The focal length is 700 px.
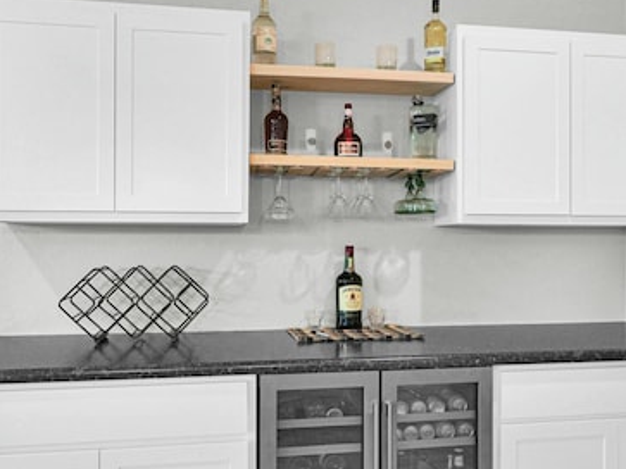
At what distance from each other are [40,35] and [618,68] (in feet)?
6.97

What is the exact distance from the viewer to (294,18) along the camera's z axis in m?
2.89

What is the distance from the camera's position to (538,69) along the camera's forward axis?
104 inches

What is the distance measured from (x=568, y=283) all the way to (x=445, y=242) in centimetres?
59

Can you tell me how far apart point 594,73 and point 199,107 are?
1509mm

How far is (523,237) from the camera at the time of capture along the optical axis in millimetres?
3002

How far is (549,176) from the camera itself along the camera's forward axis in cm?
265

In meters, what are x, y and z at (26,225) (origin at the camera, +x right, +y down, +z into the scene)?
(-1.09, -0.03, 2.72)

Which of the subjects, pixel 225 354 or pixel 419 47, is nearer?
pixel 225 354

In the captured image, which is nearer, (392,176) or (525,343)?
(525,343)

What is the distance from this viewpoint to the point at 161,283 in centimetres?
275

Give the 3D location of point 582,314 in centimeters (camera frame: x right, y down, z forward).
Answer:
(119, 35, 302)

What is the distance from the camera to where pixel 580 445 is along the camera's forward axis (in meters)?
2.32

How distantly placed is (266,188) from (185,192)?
18.3 inches

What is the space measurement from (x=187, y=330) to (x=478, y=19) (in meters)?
1.79

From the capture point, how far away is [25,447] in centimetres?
204

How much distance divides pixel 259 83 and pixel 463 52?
30.7 inches

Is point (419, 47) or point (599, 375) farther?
point (419, 47)

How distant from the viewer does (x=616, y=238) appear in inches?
120

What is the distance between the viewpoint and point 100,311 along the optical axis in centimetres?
275

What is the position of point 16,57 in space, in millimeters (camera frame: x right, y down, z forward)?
(-987, -588, 2400)
